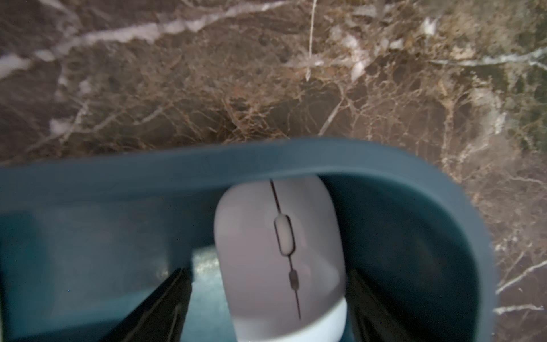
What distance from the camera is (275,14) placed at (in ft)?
0.273

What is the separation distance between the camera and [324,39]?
89 millimetres

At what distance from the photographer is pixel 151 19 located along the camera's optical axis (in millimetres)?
76

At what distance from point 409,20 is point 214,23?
0.307 feet

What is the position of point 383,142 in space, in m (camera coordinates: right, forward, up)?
(0.064, 0.105, 0.014)

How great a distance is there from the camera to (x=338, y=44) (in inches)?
3.55

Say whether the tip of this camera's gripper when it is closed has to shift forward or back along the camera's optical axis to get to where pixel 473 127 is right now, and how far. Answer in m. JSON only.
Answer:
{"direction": "forward", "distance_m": 0.018}

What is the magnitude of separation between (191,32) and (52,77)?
0.183ft

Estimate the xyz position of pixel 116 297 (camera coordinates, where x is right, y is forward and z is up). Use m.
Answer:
(-0.075, 0.094, -0.059)

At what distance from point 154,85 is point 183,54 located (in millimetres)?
17

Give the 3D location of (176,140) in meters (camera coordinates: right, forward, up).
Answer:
(-0.041, 0.086, 0.013)

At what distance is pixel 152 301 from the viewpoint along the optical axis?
70 mm

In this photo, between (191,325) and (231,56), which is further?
(191,325)

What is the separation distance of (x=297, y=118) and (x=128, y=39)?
0.076 m

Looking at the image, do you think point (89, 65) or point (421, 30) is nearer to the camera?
point (89, 65)

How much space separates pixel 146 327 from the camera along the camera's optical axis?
0.062m

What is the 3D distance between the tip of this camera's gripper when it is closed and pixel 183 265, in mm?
43

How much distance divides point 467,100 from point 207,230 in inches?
6.26

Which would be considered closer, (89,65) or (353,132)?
(89,65)

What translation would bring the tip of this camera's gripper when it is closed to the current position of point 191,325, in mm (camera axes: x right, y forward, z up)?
(-42, 10, -29)

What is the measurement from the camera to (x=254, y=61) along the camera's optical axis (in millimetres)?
86

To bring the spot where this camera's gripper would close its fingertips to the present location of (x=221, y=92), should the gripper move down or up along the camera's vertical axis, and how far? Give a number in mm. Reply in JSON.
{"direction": "up", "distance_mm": 83}

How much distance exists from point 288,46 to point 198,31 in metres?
0.039

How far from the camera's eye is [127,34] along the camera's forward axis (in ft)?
0.248

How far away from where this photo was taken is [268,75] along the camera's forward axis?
3.45 inches
